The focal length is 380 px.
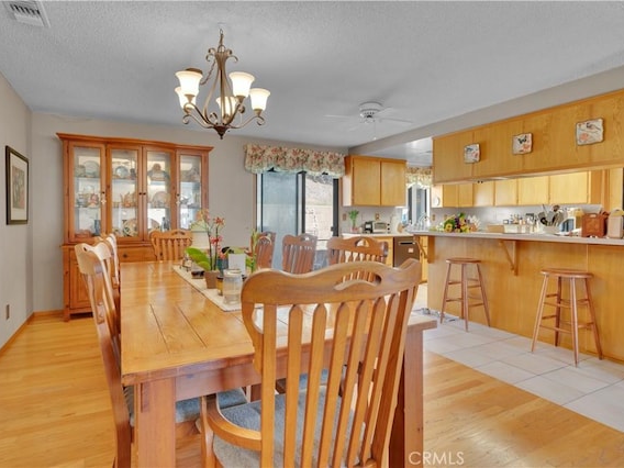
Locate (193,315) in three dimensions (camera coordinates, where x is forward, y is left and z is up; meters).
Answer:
(1.40, 0.43, -0.30)

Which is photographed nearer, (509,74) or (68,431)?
(68,431)

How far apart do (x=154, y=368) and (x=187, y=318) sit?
49 cm

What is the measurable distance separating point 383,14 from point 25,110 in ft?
12.5

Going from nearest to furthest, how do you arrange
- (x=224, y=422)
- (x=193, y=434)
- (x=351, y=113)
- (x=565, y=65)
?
(x=224, y=422)
(x=193, y=434)
(x=565, y=65)
(x=351, y=113)

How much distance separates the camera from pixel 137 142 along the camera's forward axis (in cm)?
436

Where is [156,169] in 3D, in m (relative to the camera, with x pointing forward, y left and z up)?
(4.56, 1.85, 0.77)

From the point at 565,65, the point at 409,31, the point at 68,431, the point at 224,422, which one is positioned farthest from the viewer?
the point at 565,65

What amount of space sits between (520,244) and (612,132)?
116cm

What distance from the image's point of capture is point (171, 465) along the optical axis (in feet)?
3.08

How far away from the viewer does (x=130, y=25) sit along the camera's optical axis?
2338 mm

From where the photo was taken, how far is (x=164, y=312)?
146 centimetres

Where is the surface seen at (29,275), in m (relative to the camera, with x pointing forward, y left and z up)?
(4.06, 3.00, -0.44)

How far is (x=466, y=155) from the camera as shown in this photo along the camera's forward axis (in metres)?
4.27

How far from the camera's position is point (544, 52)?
108 inches

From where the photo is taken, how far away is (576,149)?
11.0 feet

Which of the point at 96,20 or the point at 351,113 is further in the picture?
the point at 351,113

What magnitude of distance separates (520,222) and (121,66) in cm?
551

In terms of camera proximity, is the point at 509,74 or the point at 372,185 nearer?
the point at 509,74

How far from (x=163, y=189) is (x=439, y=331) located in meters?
3.49

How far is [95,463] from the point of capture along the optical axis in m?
1.74

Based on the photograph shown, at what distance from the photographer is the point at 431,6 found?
2133mm

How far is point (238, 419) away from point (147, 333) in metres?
0.38
